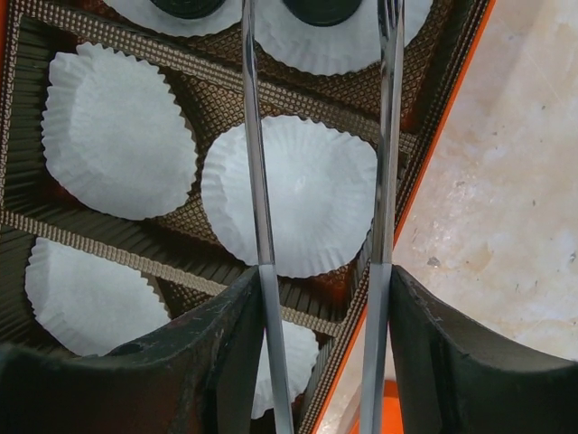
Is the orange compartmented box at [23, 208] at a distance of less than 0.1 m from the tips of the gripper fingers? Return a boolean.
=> false
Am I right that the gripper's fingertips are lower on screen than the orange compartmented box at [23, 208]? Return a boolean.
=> true
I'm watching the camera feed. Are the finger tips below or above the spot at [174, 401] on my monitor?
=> above
